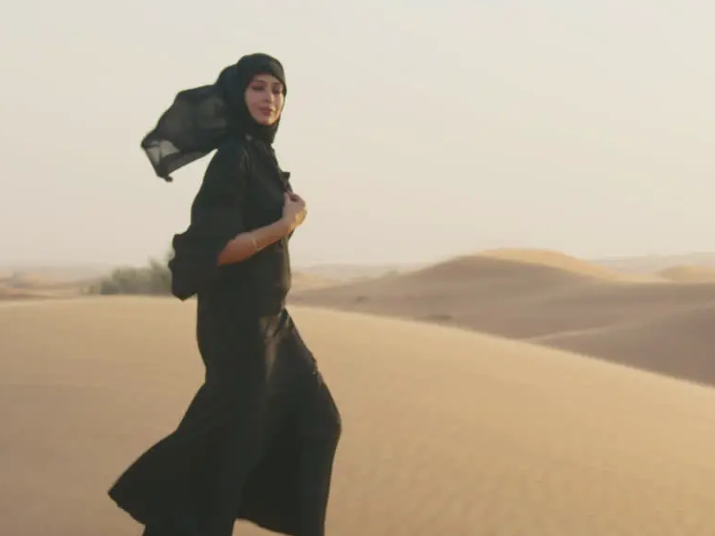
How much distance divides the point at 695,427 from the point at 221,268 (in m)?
4.83

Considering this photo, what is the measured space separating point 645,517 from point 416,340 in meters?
4.65

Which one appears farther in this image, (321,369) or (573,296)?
(573,296)

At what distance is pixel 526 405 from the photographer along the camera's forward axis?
7774 mm

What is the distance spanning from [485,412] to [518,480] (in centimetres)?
139

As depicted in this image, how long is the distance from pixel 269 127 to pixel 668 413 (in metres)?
4.92

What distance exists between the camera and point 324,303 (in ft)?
117

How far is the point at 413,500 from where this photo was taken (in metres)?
5.57

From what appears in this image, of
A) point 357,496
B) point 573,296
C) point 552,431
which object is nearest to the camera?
point 357,496

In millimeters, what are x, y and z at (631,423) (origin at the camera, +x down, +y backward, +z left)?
(1000, -7682, -1761)

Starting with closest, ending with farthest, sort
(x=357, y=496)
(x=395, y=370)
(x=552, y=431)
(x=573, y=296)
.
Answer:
(x=357, y=496)
(x=552, y=431)
(x=395, y=370)
(x=573, y=296)

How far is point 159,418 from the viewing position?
261 inches

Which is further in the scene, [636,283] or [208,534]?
[636,283]

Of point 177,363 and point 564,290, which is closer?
point 177,363

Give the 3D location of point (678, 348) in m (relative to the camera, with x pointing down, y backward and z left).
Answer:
(1.29, -19.08, -5.13)

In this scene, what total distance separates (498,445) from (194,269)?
10.0 ft

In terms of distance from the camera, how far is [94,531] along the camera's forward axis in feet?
16.6

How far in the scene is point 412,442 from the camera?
6.46m

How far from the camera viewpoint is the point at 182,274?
157 inches

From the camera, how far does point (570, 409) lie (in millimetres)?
7868

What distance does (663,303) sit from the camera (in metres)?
29.3

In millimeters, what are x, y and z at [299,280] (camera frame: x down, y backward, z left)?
(638, -62367, 3070)

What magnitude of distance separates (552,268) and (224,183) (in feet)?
125
